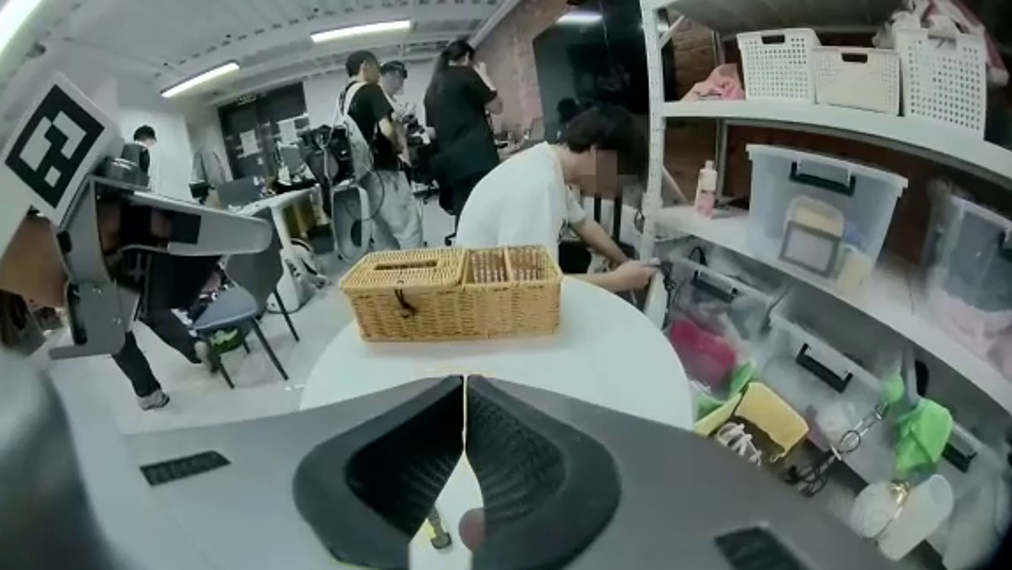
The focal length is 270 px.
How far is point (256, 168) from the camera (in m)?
4.593
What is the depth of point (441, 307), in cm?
35.5
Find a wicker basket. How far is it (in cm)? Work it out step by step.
Position in the image: (425, 293)
Edge pixels: (348, 297), (559, 291)
Size in pixels = sqrt((559 - 348)^2 + (297 - 291)^2) = 211 px
Actual size ≈ 29.1 cm
Distance = focal length * actual size / size in pixels = 270 * 29.1 / 211 = 37.2 cm
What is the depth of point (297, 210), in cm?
270.2
